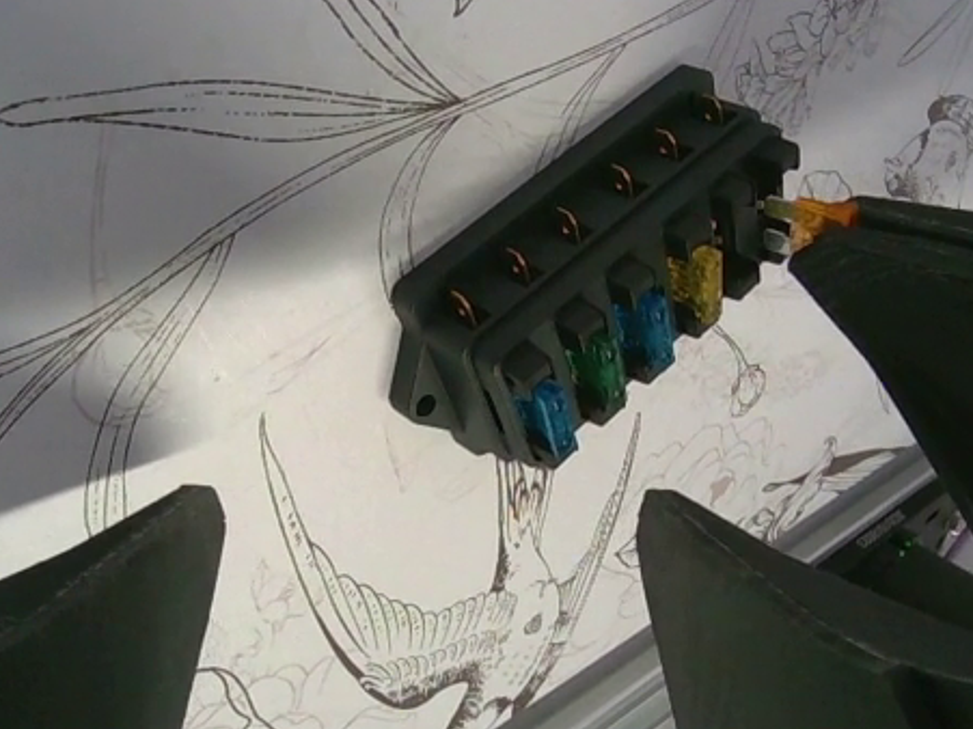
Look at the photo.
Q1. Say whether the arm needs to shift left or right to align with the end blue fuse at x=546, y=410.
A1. Right.

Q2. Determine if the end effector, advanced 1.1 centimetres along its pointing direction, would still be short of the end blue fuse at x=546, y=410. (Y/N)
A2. Y.

